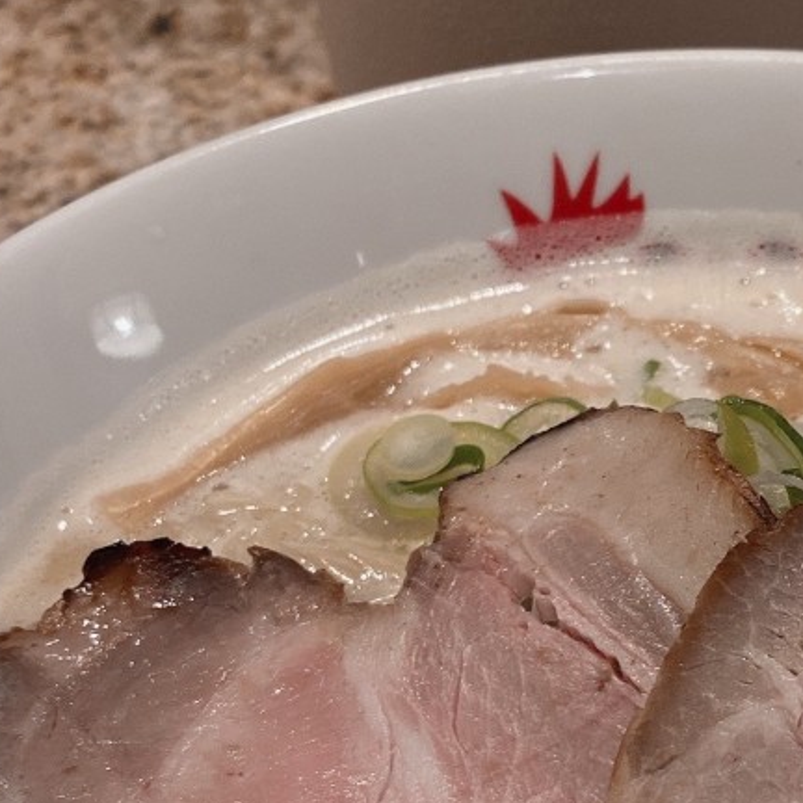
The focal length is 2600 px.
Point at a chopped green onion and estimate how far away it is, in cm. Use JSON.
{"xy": [419, 461], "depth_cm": 31.8}
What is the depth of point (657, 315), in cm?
34.3
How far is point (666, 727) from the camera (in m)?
0.264
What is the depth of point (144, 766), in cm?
28.7
